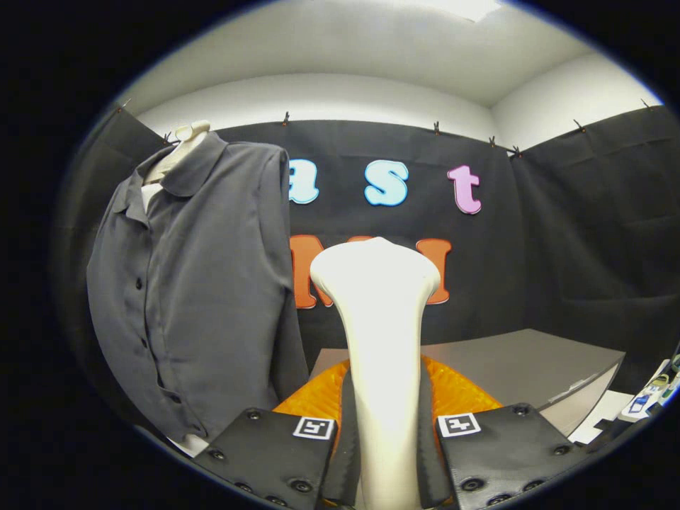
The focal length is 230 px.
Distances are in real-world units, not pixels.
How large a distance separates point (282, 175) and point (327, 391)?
32.1cm

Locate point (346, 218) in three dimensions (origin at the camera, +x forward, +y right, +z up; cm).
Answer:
(98.8, 2.5, 17.9)

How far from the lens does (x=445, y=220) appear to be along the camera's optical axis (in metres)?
1.005

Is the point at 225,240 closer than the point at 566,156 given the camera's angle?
Yes

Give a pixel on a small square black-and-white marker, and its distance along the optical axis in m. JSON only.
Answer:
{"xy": [314, 428], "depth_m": 0.060}

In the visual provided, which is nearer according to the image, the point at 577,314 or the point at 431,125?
the point at 577,314

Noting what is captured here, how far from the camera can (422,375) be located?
10.3 centimetres

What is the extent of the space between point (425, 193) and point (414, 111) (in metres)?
1.492

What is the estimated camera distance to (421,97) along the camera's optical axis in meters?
1.794

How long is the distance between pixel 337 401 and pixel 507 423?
73 mm

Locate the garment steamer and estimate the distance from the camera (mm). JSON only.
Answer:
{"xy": [382, 333], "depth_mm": 114}

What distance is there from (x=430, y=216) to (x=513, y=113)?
2.107 metres

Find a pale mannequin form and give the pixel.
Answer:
(187, 138)

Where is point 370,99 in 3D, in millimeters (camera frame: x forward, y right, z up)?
(1754, 182, 1730)

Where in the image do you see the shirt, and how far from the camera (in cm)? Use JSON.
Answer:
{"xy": [197, 283], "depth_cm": 25.4}

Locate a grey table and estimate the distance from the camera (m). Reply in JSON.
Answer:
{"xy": [530, 361], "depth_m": 0.272}

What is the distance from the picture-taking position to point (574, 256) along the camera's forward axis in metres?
0.674

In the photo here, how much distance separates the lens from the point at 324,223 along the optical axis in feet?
3.226

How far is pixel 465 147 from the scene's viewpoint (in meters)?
1.077

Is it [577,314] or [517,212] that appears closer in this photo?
[577,314]

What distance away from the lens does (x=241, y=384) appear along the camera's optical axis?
22.2 centimetres

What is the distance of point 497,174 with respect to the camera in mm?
1052
